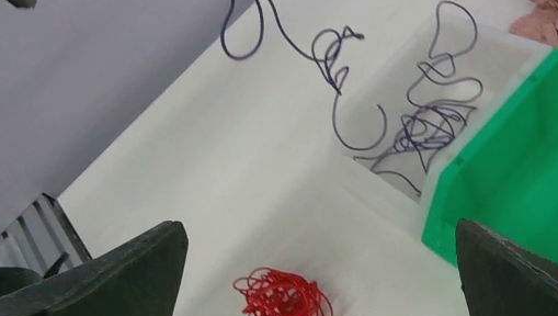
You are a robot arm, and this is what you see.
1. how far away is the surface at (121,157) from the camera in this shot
Around 68.5 centimeters.
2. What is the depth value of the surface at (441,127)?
Around 45.4 centimeters.
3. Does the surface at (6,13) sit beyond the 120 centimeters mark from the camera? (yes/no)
No.
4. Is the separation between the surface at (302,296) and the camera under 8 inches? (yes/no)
No.
